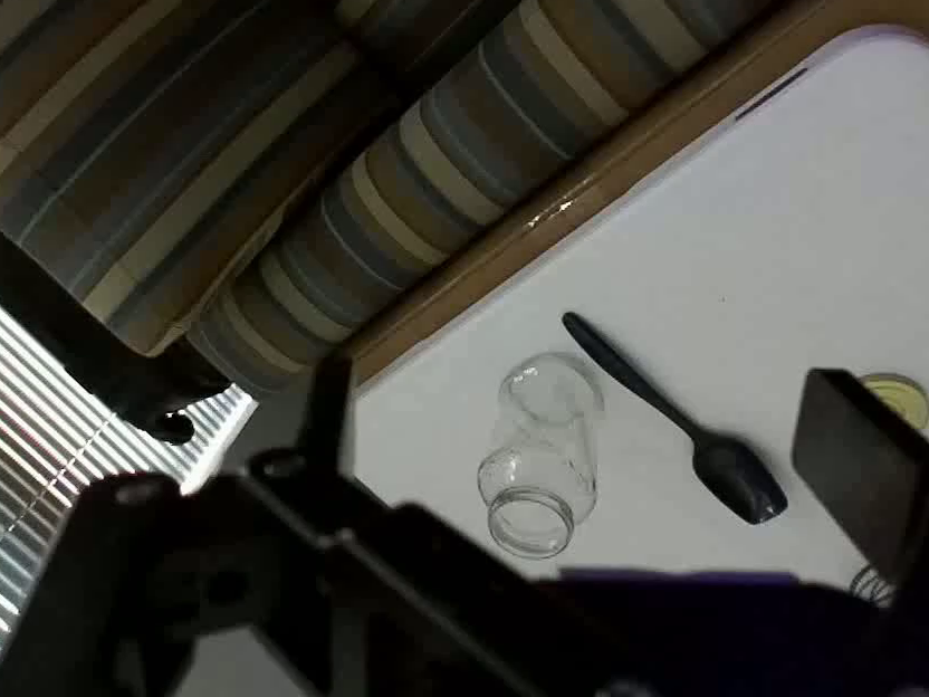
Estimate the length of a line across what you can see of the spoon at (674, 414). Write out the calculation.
Real size ≈ 24.7 cm
Opposite edges: (573, 313), (775, 515)
Apparent size = √((775 - 573)² + (515 - 313)²) = 286 px
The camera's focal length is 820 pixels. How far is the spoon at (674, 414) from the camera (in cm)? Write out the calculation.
Depth = focal length · real size / apparent size = 820 · 24.7 / 286 = 70.8 cm
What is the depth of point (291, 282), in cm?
80.3
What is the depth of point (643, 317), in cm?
67.7
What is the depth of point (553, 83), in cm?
64.1
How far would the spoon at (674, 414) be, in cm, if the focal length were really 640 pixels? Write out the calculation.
Depth = focal length · real size / apparent size = 640 · 24.7 / 286 = 55.3 cm
